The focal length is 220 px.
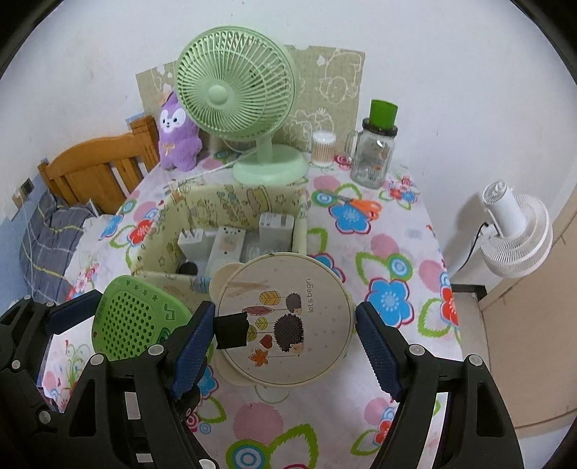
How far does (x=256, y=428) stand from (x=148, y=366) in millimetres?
210

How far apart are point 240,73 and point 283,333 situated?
0.310m

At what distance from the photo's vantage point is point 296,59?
36.2 centimetres

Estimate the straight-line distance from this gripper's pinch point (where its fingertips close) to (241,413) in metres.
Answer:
0.181

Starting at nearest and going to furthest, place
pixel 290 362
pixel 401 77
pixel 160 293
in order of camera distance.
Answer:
1. pixel 290 362
2. pixel 160 293
3. pixel 401 77

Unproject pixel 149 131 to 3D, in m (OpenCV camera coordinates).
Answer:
(-0.395, -0.333, 0.484)

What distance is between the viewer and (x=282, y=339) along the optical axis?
10.5 centimetres

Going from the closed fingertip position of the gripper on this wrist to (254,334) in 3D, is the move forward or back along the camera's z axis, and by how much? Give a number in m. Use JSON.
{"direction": "back", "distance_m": 0.024}

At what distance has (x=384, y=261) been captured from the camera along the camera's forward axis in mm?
330

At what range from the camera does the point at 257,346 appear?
10.3cm

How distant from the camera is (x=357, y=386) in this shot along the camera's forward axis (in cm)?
21.9

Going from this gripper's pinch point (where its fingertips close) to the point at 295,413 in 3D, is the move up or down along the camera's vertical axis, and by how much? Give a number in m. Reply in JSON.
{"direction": "down", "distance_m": 0.155}

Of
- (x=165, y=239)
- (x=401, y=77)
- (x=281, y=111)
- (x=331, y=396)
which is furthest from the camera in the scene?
(x=401, y=77)

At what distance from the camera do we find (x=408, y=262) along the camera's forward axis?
329 millimetres

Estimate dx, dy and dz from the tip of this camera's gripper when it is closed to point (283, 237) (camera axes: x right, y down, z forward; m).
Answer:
(-0.006, -0.050, 0.174)

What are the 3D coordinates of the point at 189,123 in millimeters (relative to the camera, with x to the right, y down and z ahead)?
(-233, -295, 436)

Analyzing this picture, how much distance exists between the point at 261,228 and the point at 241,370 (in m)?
0.218

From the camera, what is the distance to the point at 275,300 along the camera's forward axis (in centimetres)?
11.3

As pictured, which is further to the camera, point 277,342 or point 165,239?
point 165,239

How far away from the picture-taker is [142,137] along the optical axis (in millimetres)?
493

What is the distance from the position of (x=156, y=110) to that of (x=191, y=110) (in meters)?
0.311

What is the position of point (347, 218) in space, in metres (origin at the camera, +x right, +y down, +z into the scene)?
(0.109, -0.051, 0.388)

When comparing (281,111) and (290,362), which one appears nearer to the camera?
(290,362)

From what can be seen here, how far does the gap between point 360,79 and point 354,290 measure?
45.2 cm

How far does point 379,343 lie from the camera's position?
0.081m

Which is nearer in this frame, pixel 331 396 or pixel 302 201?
pixel 331 396

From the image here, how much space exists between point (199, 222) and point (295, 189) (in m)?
0.168
